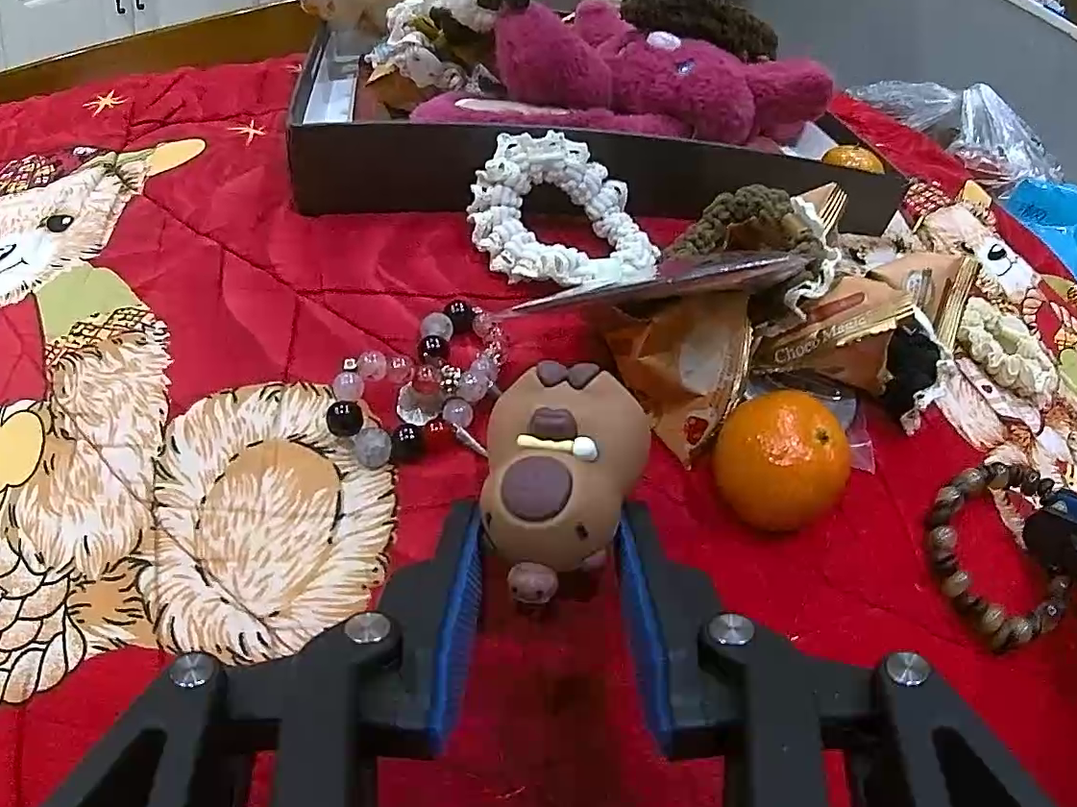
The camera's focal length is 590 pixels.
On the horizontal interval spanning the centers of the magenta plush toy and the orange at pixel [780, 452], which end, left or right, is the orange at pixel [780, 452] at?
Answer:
Right.
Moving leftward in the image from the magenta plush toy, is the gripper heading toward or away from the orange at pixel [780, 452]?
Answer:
Away from.
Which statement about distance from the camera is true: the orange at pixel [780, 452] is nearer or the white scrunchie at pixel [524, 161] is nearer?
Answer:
The orange is nearer.
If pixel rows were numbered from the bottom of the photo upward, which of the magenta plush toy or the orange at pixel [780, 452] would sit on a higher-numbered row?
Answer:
The magenta plush toy.
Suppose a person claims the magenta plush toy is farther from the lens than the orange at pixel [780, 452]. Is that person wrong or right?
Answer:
Right.
